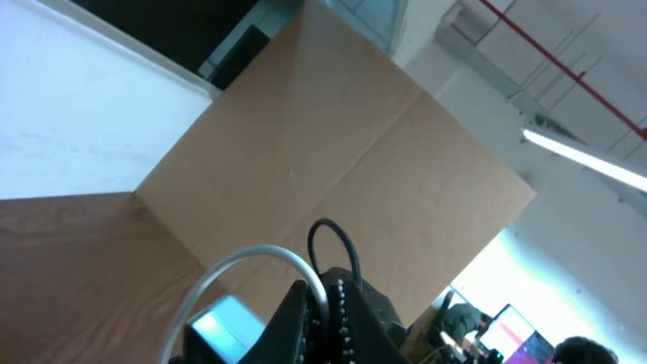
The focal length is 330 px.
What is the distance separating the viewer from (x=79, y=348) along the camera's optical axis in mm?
506

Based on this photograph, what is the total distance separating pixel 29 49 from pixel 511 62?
2.73m

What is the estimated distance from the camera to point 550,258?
2623 mm

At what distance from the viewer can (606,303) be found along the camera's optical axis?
8.409ft

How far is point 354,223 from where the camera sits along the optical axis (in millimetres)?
888

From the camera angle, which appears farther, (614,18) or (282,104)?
(614,18)

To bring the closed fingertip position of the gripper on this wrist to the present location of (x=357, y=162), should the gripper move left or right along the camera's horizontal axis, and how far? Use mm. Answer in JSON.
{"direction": "right", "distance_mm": 85}

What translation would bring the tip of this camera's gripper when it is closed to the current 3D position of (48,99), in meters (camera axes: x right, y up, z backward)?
(-0.456, 0.170, -0.439)

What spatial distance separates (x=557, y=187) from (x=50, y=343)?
312.9 centimetres

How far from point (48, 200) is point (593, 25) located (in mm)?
2628

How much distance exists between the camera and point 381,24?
3.337ft

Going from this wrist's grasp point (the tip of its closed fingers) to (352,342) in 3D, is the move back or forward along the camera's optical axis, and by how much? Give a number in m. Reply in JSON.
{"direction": "back", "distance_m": 0.031}

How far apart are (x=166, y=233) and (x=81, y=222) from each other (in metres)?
0.24

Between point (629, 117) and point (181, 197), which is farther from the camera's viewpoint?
point (629, 117)

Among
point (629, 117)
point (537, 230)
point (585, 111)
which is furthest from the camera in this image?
point (537, 230)

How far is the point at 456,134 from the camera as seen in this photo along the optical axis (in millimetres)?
859

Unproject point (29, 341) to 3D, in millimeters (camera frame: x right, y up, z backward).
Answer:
(-423, -227, -465)

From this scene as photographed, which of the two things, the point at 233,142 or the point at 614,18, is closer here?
the point at 233,142

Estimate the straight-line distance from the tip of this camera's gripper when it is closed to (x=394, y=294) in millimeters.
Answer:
850

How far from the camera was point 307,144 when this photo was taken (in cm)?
89.8

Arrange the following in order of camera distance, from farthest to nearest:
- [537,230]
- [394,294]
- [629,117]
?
1. [537,230]
2. [629,117]
3. [394,294]

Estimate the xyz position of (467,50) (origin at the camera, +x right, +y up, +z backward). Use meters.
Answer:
(1.138, 1.065, -2.625)

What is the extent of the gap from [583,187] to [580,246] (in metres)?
0.47

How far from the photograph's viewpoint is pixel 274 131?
2.976ft

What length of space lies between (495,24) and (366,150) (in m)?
2.07

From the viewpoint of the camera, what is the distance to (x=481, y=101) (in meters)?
2.67

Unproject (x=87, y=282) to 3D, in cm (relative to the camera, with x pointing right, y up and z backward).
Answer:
(-44.7, -18.8, -60.8)
